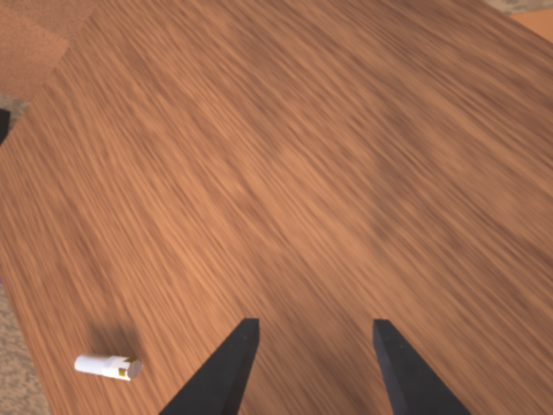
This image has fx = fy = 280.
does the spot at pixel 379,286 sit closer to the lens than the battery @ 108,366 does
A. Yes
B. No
A
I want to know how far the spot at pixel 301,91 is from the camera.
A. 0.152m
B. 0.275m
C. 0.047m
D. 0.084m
A
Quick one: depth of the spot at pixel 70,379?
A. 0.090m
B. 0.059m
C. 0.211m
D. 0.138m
C
